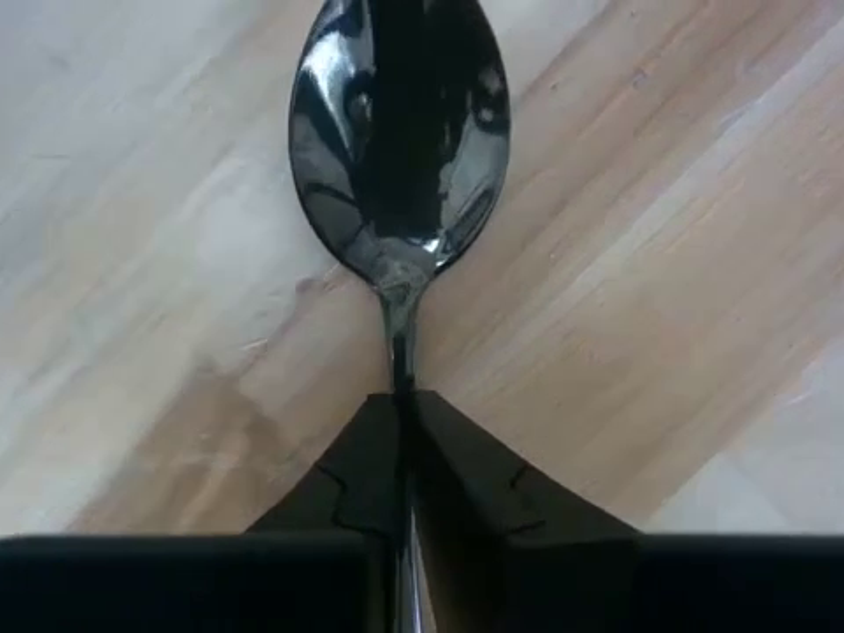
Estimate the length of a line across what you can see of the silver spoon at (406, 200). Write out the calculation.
True size ≈ 3.4 cm
Endpoints: (301, 200), (494, 200)
Size in the image = 494 - 301 = 193 px
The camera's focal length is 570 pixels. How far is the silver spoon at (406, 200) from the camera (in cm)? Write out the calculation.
Depth = focal length * true size / size in the image = 570 * 3.4 / 193 = 10.0 cm
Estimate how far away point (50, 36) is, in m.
0.11
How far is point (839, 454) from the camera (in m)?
0.10
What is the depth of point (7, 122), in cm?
10.8
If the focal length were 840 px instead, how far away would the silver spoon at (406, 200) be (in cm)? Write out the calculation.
Depth = focal length * true size / size in the image = 840 * 3.4 / 193 = 14.8 cm
